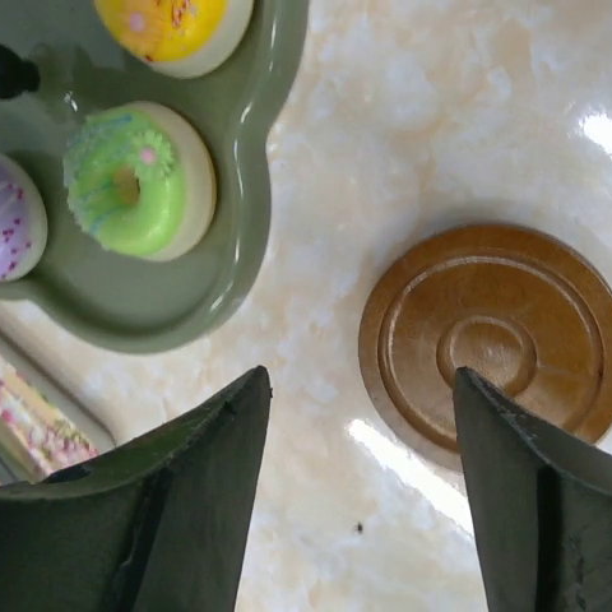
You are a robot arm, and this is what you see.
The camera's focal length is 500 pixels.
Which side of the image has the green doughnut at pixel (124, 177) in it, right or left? Left
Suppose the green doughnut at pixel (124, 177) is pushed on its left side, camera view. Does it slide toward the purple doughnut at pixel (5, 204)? No
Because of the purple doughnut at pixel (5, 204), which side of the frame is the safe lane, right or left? Right
